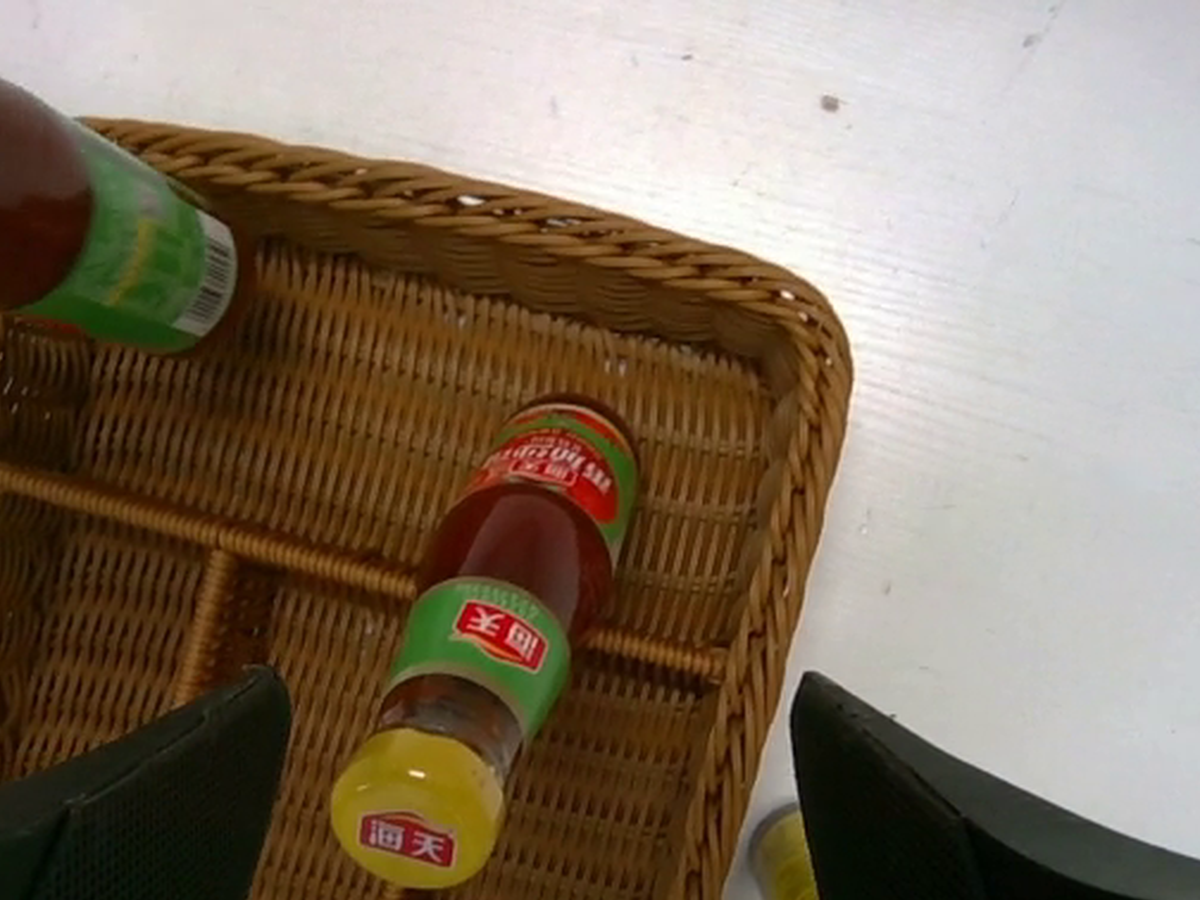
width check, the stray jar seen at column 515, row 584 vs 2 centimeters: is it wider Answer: yes
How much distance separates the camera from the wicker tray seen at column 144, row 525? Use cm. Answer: About 30.9 centimeters from the camera.
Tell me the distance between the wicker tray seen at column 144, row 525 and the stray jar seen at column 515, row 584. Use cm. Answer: ~15.6 centimeters
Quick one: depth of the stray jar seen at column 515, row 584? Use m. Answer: Looks like 0.224 meters.
